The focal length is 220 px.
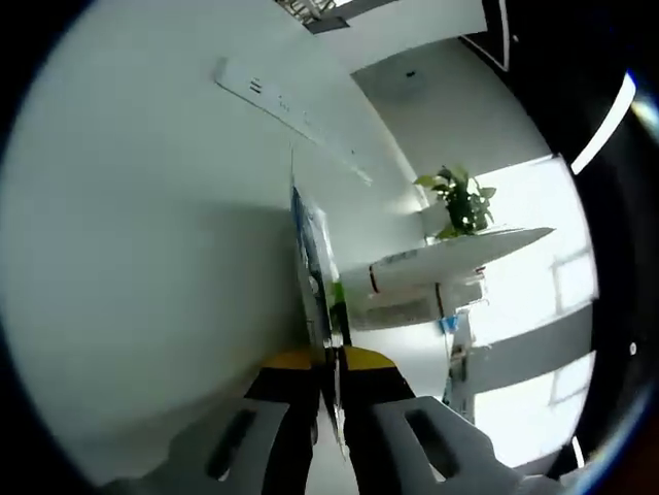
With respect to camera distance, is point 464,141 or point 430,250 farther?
point 464,141

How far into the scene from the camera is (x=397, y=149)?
100.0cm

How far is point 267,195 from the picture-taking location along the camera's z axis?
0.144 meters

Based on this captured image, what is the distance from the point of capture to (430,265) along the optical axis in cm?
14.1

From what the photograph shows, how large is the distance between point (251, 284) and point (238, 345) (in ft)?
0.118

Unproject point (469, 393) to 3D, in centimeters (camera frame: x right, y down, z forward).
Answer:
(148.7, 159.9, 165.0)

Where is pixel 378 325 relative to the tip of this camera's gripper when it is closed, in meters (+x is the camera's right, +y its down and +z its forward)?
(0.039, 0.013, 0.045)

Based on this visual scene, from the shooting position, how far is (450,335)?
85.1 centimetres

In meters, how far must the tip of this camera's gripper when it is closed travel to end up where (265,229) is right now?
0.075

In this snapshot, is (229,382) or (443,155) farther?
(443,155)

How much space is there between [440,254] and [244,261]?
12.6 cm

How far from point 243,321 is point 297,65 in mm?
366

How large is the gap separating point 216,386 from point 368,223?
262 mm

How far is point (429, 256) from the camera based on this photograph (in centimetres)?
14.4

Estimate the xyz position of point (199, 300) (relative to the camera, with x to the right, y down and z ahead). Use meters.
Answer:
(-0.063, 0.025, 0.087)

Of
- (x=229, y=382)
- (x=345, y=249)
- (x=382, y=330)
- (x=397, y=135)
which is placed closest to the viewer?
(x=229, y=382)

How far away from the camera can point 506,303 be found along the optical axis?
5.513 feet

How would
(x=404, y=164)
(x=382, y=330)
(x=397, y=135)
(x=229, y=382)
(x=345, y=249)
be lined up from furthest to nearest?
(x=397, y=135) → (x=404, y=164) → (x=382, y=330) → (x=345, y=249) → (x=229, y=382)

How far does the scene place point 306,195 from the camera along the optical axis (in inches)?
7.28

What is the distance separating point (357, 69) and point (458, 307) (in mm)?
2857

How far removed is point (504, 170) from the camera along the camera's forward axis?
174.6 centimetres

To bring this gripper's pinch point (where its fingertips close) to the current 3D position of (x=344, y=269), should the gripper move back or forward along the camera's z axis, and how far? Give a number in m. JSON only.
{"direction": "forward", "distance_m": 0.082}

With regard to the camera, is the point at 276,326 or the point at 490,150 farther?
the point at 490,150

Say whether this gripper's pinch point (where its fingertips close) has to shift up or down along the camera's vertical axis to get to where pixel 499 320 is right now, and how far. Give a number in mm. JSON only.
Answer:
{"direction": "down", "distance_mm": 703}

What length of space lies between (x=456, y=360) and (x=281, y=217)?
7.250 ft

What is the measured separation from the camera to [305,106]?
9.35 inches

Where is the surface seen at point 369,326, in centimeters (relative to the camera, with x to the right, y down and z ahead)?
(3.0, 6.6, 17.3)
